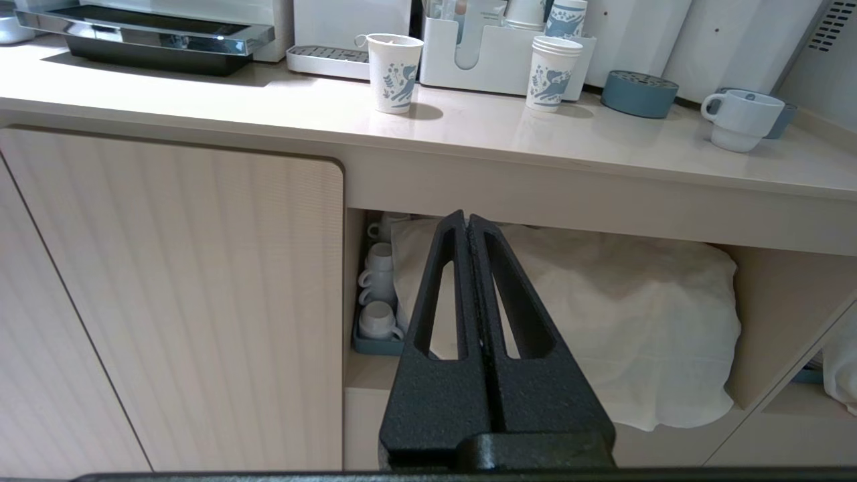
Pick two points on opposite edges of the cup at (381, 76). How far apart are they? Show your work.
Real size ~ 10.1 cm
Opposite edges: (375, 108), (390, 34)
Size in pixels = sqrt((390 - 375)**2 + (108 - 34)**2) = 76 px
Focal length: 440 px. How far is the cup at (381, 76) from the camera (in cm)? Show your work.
Depth = focal length * real size / size in pixels = 440 * 10.1 / 76 = 58.5 cm
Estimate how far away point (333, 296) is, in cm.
65.7
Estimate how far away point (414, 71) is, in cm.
57.5
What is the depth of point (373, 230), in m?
0.944
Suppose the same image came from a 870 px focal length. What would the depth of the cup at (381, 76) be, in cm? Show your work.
Depth = focal length * real size / size in pixels = 870 * 10.1 / 76 = 115.6 cm
